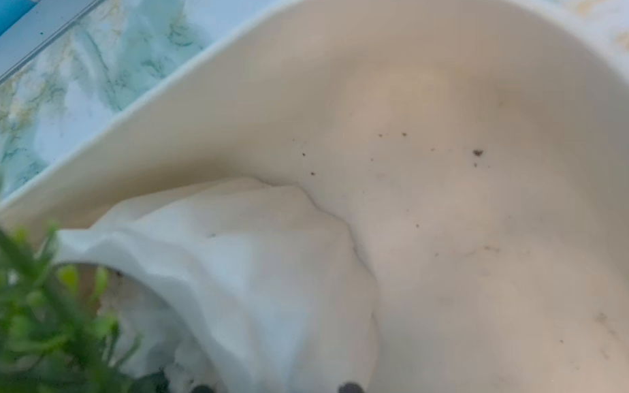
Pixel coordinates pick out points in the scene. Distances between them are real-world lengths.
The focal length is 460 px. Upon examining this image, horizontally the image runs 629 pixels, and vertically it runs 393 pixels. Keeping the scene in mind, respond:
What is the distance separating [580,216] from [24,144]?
0.736 ft

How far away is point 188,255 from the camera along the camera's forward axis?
0.100 meters

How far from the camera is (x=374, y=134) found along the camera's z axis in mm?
152

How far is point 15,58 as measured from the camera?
8.55 inches

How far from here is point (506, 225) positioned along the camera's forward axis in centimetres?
14.5

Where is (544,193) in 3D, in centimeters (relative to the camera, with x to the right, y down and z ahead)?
(6.5, -0.2, 14.1)

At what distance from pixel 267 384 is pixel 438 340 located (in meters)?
0.077

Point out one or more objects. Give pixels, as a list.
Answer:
- white ribbed pot (256, 261)

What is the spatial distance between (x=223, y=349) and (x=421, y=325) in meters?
0.082

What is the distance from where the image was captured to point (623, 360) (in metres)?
0.140

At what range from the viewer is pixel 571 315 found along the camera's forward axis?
5.62 inches

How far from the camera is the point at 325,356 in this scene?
0.109 meters

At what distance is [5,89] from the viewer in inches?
8.21

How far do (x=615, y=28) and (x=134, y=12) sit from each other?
0.168 metres

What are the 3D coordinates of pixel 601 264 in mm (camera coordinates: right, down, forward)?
(78, 16, 139)
